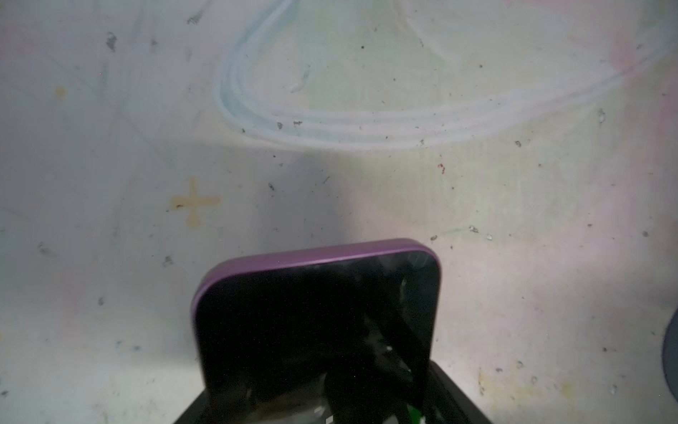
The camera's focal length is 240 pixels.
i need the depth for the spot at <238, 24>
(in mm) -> Close to 128 mm.
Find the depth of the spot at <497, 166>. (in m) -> Roughly 0.132 m.
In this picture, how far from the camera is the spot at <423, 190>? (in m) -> 0.128 m, roughly.
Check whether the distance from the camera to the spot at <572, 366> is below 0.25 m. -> Yes.
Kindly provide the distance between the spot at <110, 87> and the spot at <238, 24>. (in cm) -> Straight line: 7.0 cm.
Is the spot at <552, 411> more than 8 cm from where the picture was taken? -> Yes.
